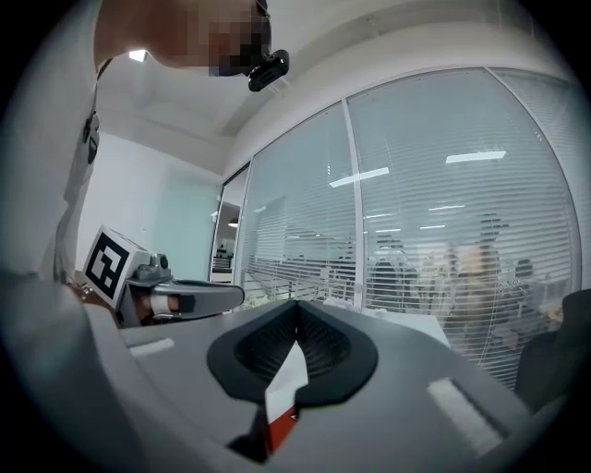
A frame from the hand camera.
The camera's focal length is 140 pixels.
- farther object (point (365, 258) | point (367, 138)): point (367, 138)
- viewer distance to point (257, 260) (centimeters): 100.9
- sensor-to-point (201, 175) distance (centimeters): 179.5
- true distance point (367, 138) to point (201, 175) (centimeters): 221.6
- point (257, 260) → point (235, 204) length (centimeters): 173.2
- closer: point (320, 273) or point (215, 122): point (320, 273)
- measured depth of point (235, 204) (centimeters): 235.7
